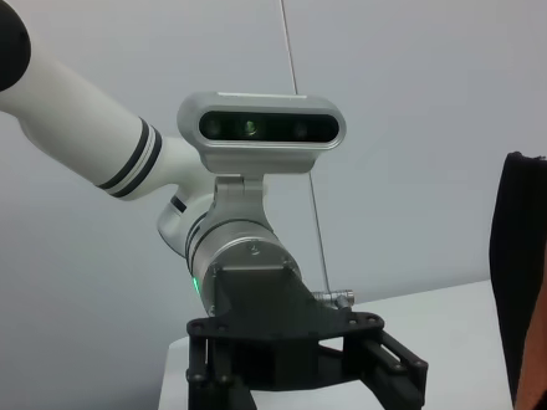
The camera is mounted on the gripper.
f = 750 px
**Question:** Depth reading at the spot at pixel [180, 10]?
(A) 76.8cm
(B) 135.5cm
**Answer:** A

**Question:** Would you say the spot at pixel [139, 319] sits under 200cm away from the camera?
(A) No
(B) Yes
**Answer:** B

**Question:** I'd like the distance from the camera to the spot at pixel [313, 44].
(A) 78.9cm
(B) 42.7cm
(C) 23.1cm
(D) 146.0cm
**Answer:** A

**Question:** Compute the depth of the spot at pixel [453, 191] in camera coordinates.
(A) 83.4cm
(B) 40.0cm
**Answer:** A

